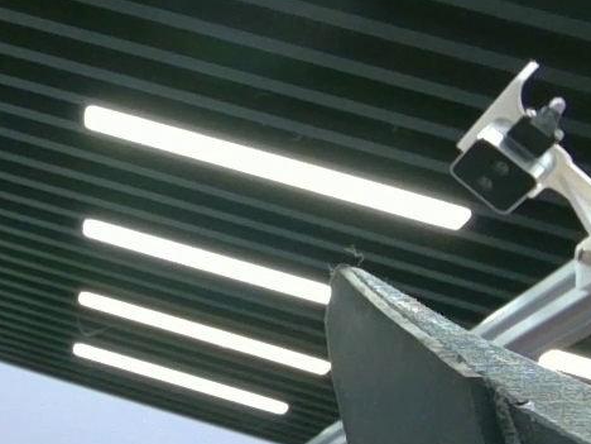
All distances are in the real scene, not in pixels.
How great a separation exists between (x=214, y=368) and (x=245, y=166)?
1728mm

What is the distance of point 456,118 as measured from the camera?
2316mm

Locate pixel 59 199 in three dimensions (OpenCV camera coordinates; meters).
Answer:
(-0.874, -0.082, 2.957)

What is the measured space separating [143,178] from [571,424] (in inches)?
108.03

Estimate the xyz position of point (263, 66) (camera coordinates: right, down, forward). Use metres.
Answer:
(-0.094, -0.423, 2.259)

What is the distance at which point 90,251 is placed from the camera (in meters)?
3.266

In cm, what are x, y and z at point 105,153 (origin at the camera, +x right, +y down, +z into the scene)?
(-63.0, -22.5, 266.2)

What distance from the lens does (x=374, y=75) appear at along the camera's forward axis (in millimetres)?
2164

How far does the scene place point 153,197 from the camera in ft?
9.375

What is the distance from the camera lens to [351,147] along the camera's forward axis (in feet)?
8.167

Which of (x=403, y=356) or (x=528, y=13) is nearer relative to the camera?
(x=403, y=356)

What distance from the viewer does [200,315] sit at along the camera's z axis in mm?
3592

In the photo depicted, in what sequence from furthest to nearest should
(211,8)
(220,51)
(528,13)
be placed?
(220,51) > (211,8) > (528,13)

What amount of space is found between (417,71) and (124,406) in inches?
55.38

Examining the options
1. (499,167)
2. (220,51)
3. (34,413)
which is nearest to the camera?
(499,167)

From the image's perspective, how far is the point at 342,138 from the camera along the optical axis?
243.6 centimetres

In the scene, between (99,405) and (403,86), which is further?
(403,86)

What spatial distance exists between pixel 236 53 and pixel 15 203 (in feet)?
4.196

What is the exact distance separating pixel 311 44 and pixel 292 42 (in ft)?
0.159

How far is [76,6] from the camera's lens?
2.161 metres

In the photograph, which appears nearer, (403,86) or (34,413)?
(34,413)

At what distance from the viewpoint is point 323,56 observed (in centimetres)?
214.2

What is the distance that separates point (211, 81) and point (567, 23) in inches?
35.90
